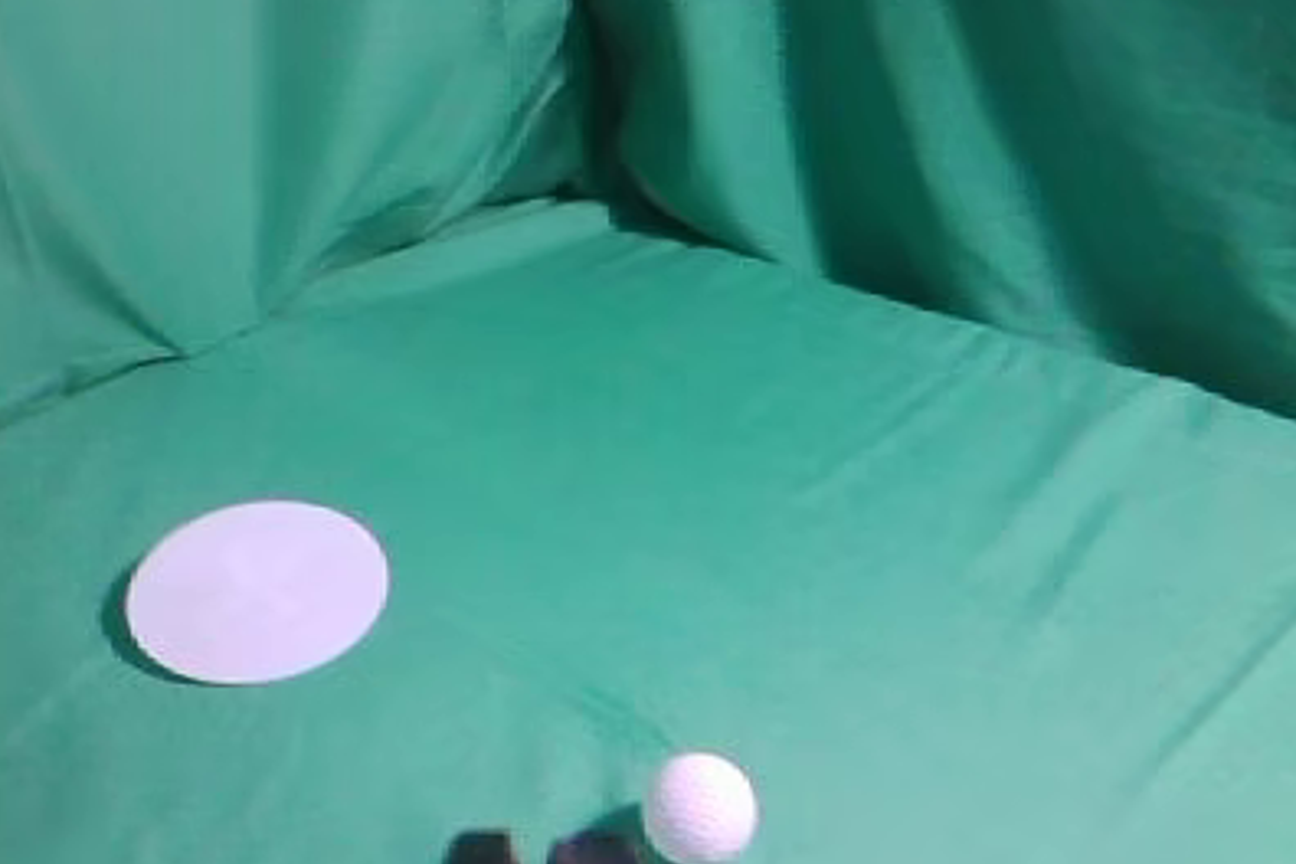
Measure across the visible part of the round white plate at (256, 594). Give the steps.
Real span ~ 12.4 cm
Edges: (129, 592), (387, 592)
Apparent span = 387 - 129 = 258 px
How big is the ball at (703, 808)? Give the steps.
Real span ~ 3.8 cm
Edges: (677, 861), (727, 761)
Apparent span = sqrt((727 - 677)**2 + (861 - 761)**2) = 112 px
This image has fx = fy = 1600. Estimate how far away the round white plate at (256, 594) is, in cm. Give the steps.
Distance from the camera = focal length * real span / apparent span = 1600 * 12.4 / 258 = 76.9 cm
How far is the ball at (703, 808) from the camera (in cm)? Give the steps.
Distance from the camera = focal length * real span / apparent span = 1600 * 3.8 / 112 = 54.3 cm
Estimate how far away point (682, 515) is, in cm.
76.5
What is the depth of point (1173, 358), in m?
0.830
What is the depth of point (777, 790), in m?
0.602
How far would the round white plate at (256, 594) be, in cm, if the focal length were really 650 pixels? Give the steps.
Distance from the camera = focal length * real span / apparent span = 650 * 12.4 / 258 = 31.2 cm
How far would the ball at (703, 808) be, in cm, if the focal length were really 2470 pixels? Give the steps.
Distance from the camera = focal length * real span / apparent span = 2470 * 3.8 / 112 = 83.8 cm
